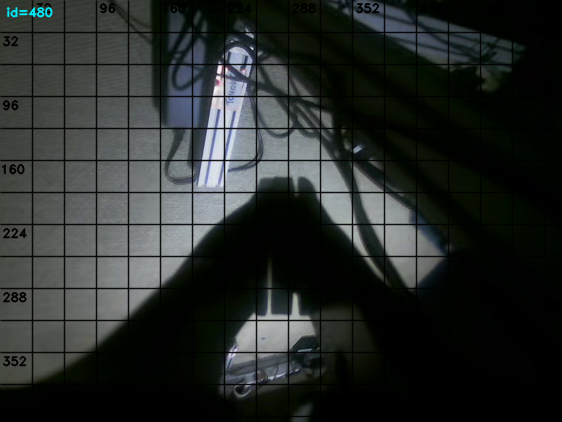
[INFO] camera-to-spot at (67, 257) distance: 26.9 inches
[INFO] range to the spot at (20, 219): 23.5 inches
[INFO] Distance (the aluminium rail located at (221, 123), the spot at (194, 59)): 5.0 inches
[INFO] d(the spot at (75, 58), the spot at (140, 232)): 14.0 inches
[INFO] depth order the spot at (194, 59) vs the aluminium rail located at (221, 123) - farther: the aluminium rail located at (221, 123)
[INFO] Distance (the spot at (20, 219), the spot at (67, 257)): 4.9 inches
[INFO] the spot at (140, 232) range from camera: 27.4 inches
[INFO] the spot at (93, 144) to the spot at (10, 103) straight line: 4.7 inches
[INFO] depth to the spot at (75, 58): 18.5 inches
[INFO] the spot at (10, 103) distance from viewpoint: 18.9 inches
